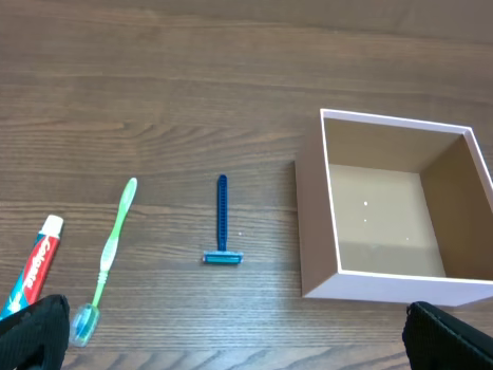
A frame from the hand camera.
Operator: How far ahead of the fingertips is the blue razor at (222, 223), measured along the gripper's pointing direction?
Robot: approx. 275 mm
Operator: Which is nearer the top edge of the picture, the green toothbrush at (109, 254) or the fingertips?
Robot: the green toothbrush at (109, 254)
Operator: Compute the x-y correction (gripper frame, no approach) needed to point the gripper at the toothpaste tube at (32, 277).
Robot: 203 mm left / 151 mm down
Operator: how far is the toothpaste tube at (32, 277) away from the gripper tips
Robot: approx. 318 mm
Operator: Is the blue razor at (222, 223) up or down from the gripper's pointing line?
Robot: down
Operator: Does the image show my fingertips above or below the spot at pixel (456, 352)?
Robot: above
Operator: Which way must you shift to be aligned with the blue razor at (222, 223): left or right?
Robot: left
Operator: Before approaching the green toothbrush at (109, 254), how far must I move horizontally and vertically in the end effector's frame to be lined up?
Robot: 140 mm left / 152 mm down
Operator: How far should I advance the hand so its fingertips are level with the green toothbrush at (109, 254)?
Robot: approx. 231 mm
